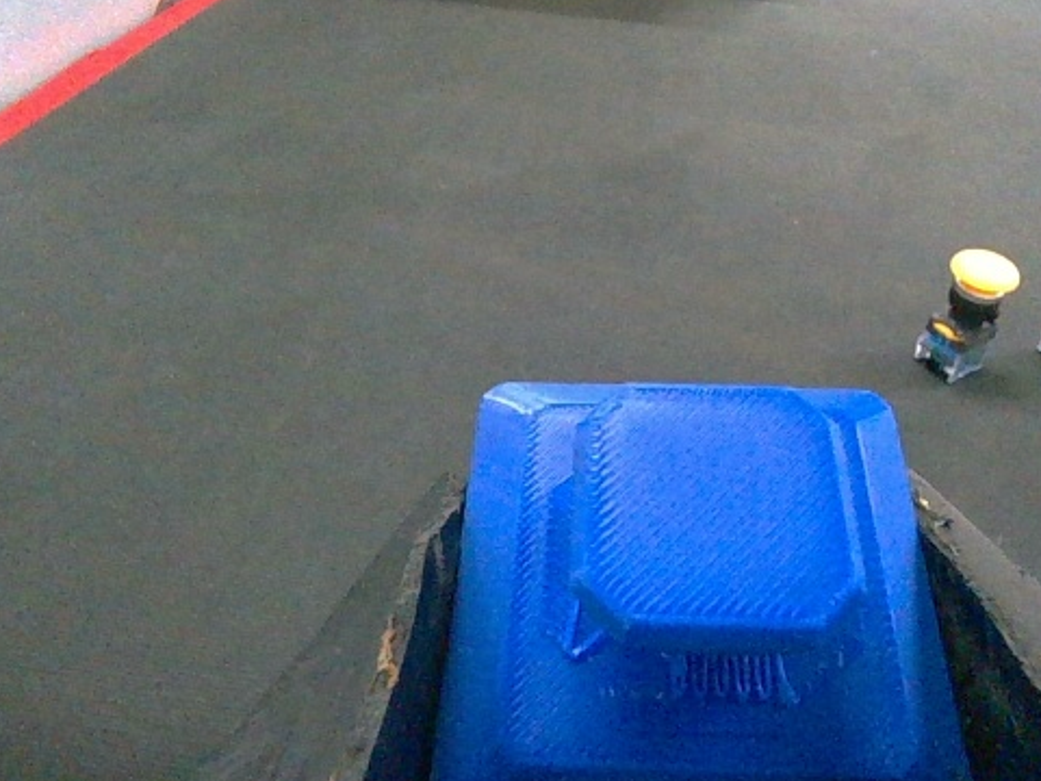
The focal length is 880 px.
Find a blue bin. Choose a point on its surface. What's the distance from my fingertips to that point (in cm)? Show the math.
Where the fingertips would meet: pixel (674, 511), depth: about 10.0 cm
Blue bin: pixel (697, 619), depth: about 6.9 cm
Forward = object depth - fingertip depth = 6.9 - 10.0 = -3.1 cm
Right of the fingertips: about -0.1 cm
Down from the fingertips: about 0.2 cm
Total distance = sqrt(forward^2 + right^2 + down^2) = sqrt((-3.1)^2 + (-0.1)^2 + 0.2^2) = 3.1 cm
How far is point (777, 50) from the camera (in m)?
1.022
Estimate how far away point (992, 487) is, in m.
0.487
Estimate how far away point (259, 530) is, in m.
0.435
